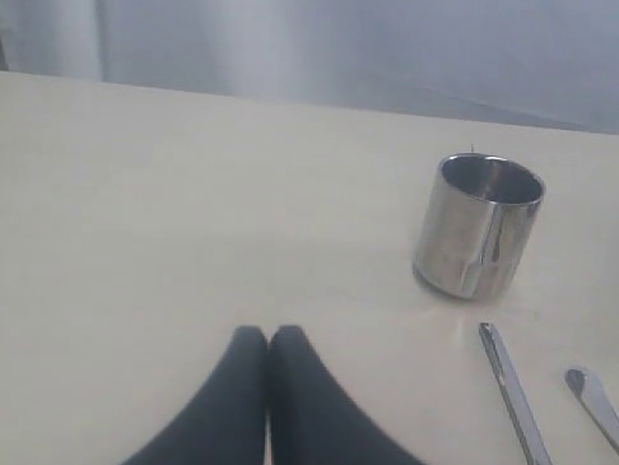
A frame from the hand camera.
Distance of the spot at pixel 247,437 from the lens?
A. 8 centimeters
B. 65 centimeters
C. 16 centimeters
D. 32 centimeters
A
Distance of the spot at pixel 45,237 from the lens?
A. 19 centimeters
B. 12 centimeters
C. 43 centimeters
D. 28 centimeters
C
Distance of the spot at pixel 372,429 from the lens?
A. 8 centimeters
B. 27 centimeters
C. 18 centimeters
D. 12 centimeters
A
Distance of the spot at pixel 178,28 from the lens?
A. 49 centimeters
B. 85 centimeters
B
